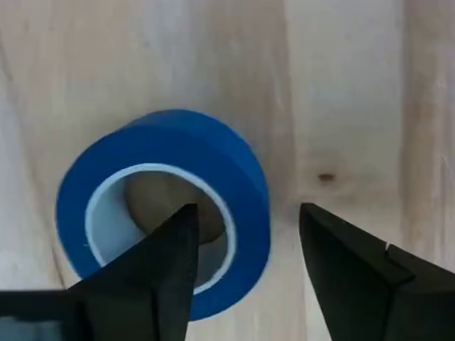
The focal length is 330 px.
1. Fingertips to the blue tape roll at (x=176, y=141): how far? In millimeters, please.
About 38 mm
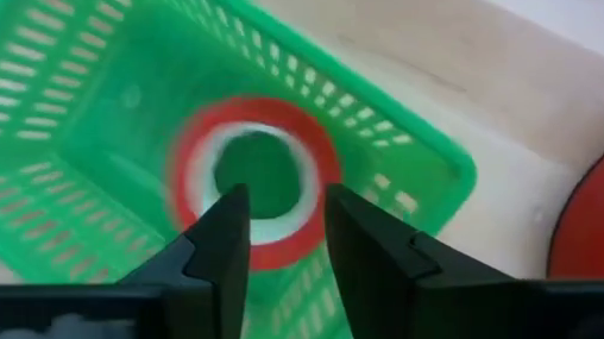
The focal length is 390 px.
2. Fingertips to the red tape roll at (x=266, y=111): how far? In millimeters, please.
About 47 mm
